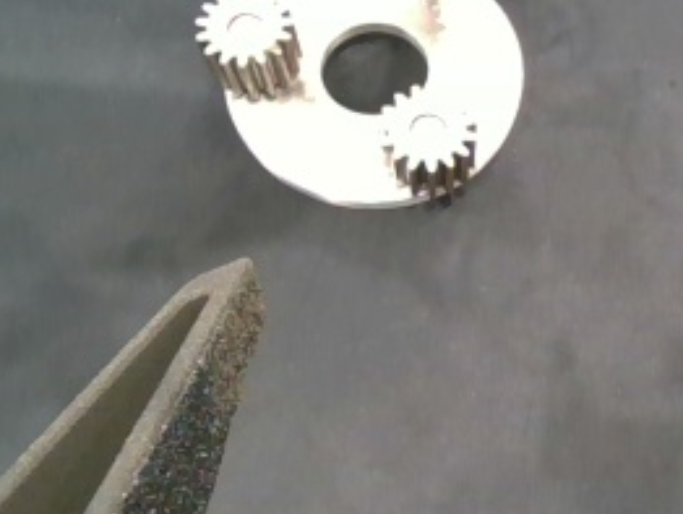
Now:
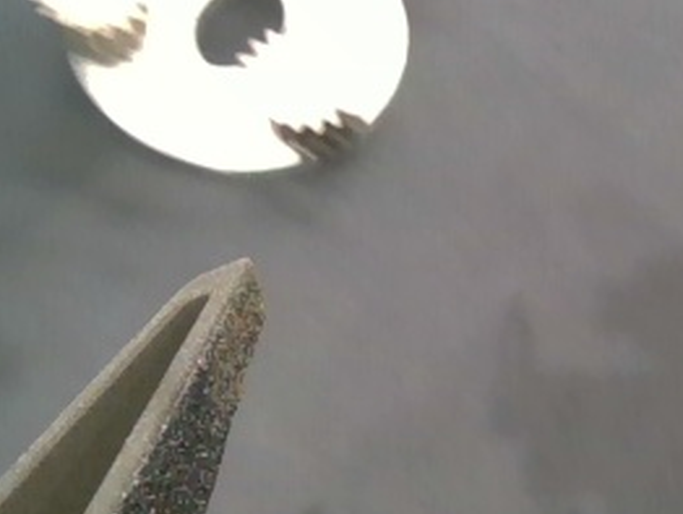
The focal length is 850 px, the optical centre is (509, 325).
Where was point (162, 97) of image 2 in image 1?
[300, 135]
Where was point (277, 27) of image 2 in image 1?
[421, 82]
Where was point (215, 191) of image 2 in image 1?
[335, 224]
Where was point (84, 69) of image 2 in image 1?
[233, 104]
